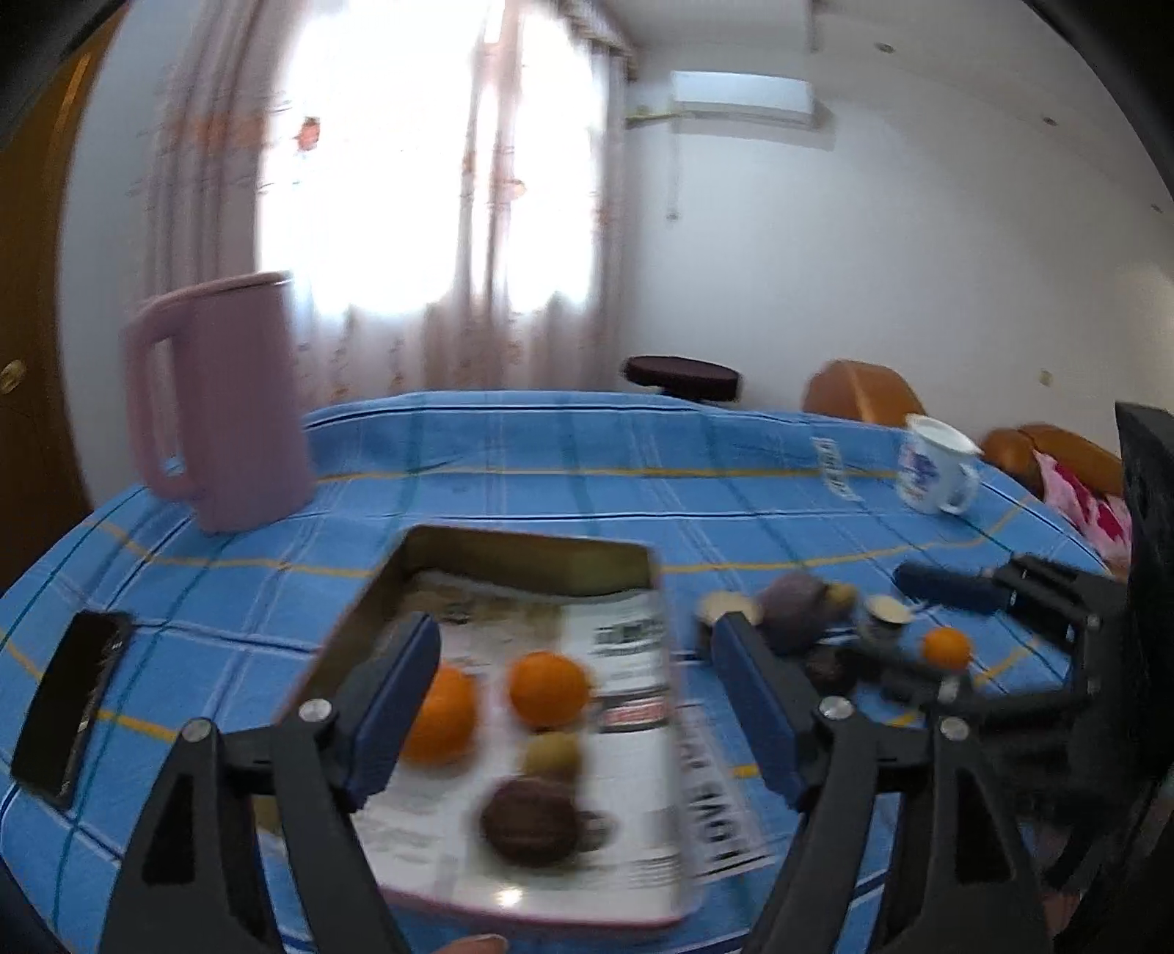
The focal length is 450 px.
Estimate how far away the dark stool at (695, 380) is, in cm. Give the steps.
Physical size ≈ 57.6 cm
Endpoints: (623, 366), (739, 389)
Size in the image = √((739 − 623)² + (389 − 366)²) = 118 px
Distance from the camera = focal length × physical size / size in the image = 450 × 57.6 / 118 = 219.7 cm
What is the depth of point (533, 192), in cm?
152.2
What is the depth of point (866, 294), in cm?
191.0
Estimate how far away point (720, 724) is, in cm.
19.1
